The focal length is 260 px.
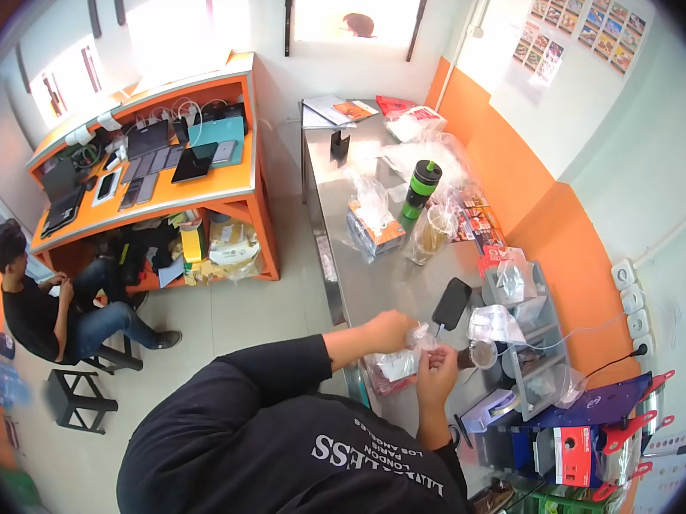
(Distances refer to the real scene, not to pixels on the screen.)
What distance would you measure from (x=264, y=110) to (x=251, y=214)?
685 mm

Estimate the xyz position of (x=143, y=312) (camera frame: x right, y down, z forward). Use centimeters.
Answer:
(-132.1, 36.2, 134.5)

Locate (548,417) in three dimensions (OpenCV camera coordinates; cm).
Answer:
(57.5, 44.3, 45.4)

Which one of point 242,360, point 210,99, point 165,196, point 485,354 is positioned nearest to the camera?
point 242,360

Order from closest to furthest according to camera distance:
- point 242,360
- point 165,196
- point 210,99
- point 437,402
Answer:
point 242,360, point 437,402, point 165,196, point 210,99

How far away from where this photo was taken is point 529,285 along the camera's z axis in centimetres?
69.6

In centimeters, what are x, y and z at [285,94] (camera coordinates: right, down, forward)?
(-30.8, -88.1, 120.5)

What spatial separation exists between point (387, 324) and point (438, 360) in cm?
15.6

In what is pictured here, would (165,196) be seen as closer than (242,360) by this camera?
No

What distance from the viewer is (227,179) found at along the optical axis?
91.0 cm

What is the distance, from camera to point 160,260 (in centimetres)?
133.0

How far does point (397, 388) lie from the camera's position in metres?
0.53

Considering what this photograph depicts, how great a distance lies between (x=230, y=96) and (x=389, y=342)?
1.30 meters

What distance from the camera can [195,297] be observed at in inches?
58.79

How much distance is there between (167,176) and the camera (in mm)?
870

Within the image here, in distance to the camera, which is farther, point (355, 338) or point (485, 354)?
point (485, 354)

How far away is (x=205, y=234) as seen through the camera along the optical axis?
1350 mm

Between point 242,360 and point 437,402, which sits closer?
point 242,360

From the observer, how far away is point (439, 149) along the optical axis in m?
0.96

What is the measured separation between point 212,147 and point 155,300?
112.4 cm

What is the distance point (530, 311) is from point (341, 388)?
103.4 cm

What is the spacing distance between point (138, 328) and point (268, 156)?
1342 millimetres

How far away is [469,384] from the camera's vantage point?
1.21 m
